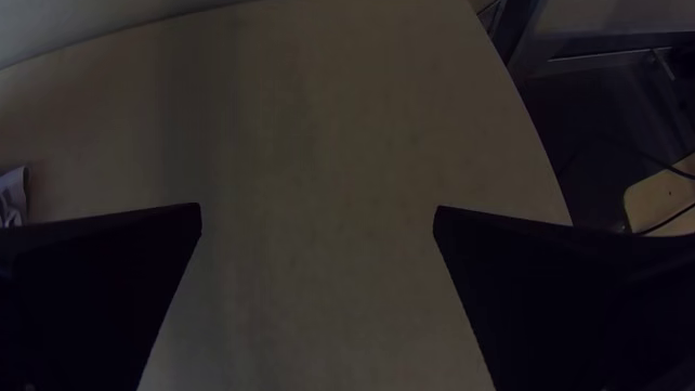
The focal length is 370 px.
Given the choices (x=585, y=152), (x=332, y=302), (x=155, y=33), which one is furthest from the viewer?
(x=585, y=152)

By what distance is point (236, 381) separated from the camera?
285mm

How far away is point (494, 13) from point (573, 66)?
4.200 feet

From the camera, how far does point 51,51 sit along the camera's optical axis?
0.424 meters

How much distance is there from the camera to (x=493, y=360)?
8.1cm

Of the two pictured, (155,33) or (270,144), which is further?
(155,33)

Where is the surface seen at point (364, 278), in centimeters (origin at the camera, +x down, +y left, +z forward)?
(7.4, -1.5, 32.1)

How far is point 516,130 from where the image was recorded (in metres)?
0.373

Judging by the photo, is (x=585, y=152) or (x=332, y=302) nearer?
(x=332, y=302)

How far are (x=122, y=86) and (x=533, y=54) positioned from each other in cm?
74.6

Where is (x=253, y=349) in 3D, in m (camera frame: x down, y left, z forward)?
(0.136, 0.076, 0.296)

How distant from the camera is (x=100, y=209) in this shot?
0.330 meters

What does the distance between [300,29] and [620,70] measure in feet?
6.384

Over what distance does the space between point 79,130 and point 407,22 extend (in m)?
0.432

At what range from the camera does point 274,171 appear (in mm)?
354

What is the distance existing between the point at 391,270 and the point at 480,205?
106mm

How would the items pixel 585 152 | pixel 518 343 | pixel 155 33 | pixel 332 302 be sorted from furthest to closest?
pixel 585 152 > pixel 155 33 > pixel 332 302 > pixel 518 343

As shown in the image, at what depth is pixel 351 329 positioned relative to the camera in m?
0.306

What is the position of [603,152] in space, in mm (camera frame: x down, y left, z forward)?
(-127, -1130, 1354)

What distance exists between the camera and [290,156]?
0.360 metres

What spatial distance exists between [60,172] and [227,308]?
0.846 feet

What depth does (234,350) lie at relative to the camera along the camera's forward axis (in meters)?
0.294

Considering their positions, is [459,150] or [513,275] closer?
[513,275]
